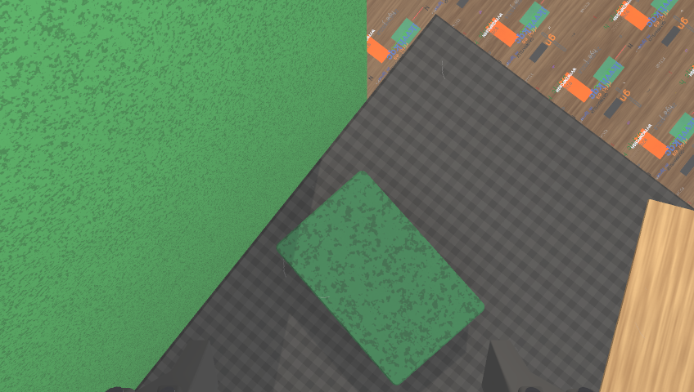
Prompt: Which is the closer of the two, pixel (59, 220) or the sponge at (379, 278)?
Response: Pixel (59, 220)

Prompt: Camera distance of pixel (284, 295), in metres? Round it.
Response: 0.28m

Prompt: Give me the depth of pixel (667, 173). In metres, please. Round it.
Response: 0.94m

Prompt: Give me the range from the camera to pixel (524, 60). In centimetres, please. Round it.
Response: 97cm

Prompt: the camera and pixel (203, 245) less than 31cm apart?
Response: No

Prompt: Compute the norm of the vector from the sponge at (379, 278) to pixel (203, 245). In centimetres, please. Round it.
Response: 26cm

